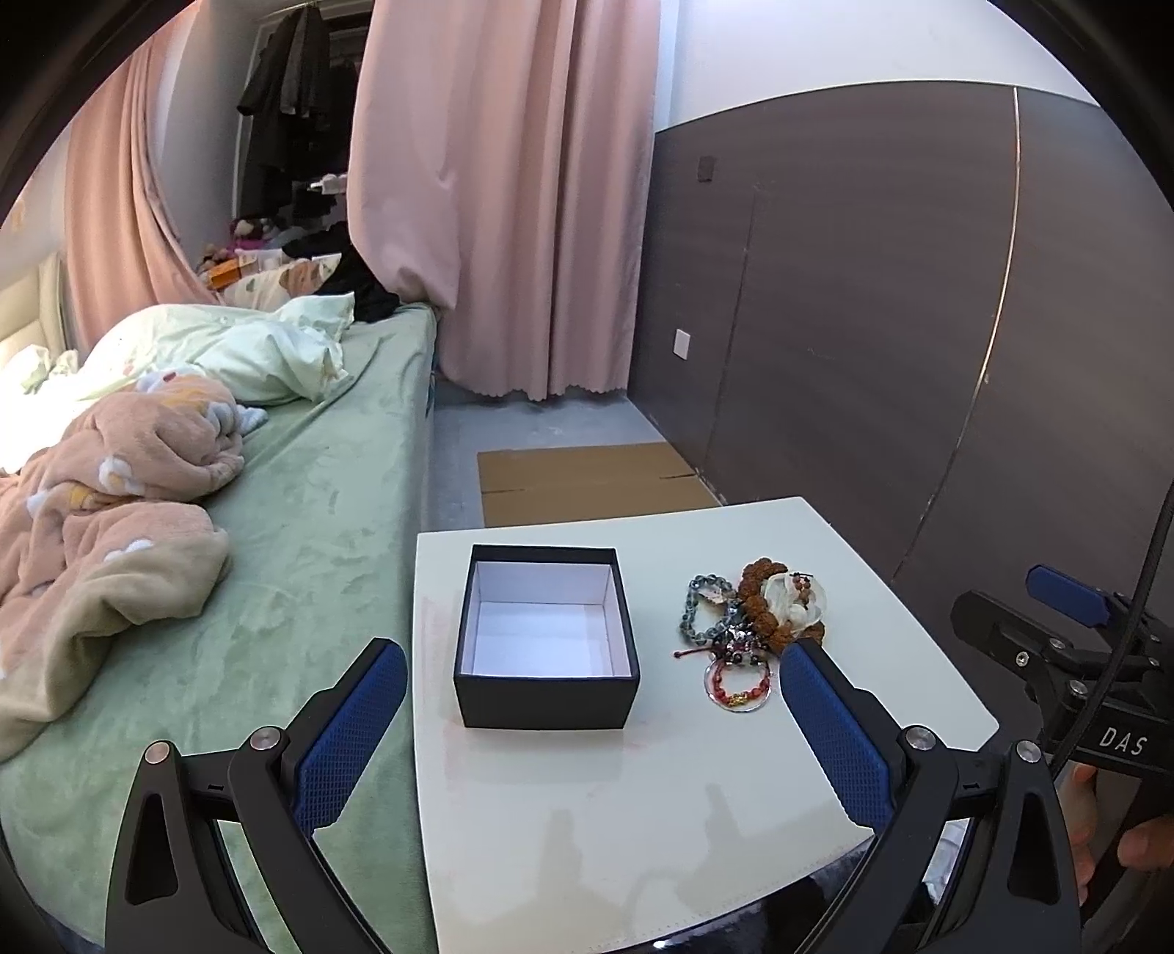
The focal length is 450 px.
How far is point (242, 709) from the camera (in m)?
0.222
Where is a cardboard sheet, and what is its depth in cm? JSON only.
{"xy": [552, 485], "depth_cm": 130.9}
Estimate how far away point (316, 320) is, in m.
0.883
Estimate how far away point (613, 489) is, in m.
1.306
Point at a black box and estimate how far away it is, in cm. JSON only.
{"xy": [544, 643], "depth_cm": 31.6}
